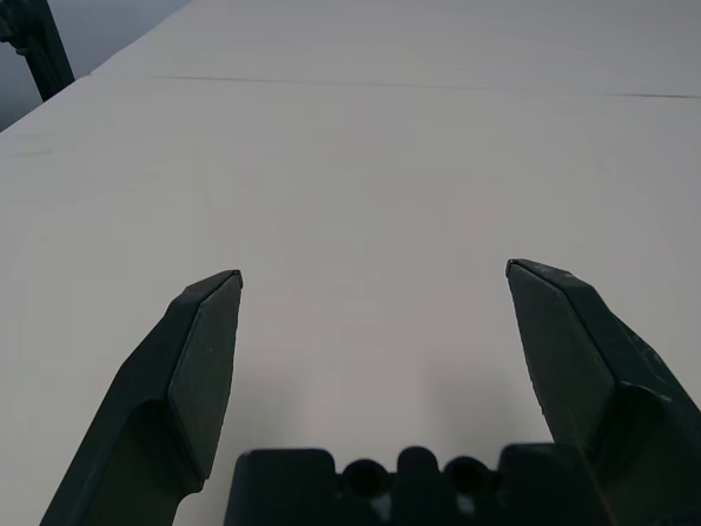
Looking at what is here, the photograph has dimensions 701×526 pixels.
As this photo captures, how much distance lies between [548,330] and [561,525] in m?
0.05

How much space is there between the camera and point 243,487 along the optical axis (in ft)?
0.20

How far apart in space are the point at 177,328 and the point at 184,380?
12mm

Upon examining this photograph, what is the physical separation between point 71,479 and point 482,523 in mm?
56

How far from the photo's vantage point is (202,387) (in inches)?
3.56

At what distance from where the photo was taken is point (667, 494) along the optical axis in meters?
0.07

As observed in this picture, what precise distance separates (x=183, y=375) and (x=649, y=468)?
0.253 ft

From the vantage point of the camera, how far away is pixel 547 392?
0.10 m

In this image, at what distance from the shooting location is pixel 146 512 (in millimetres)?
75

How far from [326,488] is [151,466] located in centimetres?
3.5

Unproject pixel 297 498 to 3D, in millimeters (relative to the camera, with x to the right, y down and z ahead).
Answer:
(-7, 31, 60)

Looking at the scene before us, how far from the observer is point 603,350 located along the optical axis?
0.08m

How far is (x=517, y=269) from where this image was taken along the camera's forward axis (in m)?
0.12

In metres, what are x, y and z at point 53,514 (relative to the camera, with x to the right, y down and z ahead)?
(-0.039, 0.033, 0.059)

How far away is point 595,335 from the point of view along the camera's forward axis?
8.3 cm

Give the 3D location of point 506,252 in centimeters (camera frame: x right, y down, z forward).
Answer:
(7.6, -0.5, 22.8)

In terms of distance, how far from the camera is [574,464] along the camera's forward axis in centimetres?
6.4
